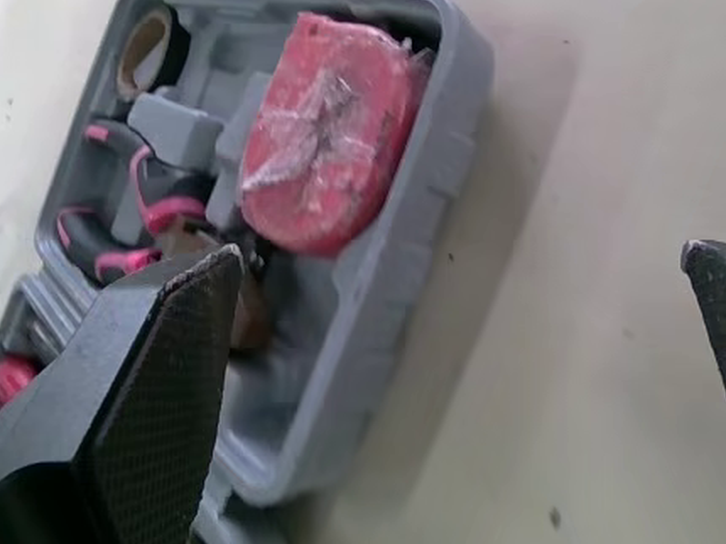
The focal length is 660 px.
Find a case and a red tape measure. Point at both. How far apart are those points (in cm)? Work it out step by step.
Case: pixel (431, 188), depth ≈ 14.4 cm
Red tape measure: pixel (323, 137), depth ≈ 15.6 cm
Offset in the image plane ≈ 2.8 cm
Depth offset = 15.6 - 14.4 = 1.2 cm
Distance = √(offset in the image plane² + depth offset²) = √(2.8² + 1.2²) = 3.0 cm
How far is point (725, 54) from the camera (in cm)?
11.7
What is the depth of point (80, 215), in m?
0.269
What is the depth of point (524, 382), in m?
0.129
